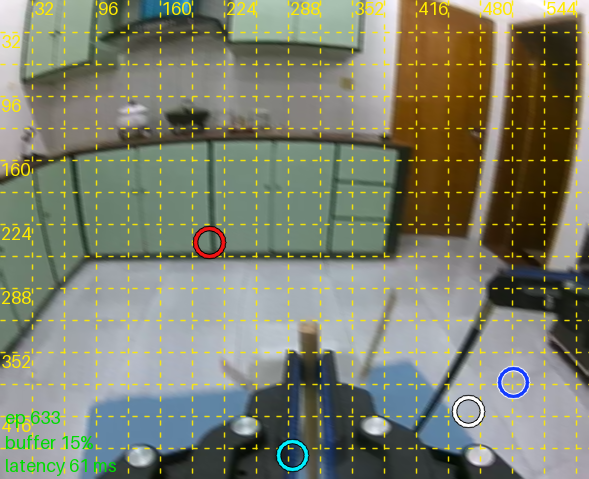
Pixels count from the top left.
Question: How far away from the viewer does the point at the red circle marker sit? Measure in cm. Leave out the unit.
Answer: 210.1

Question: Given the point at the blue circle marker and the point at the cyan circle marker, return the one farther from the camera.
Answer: point at the blue circle marker

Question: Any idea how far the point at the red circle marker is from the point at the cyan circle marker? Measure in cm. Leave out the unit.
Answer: 210.5

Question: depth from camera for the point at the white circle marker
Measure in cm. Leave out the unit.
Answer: 100.3

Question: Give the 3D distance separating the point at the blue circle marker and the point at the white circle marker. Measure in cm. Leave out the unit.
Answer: 32.3

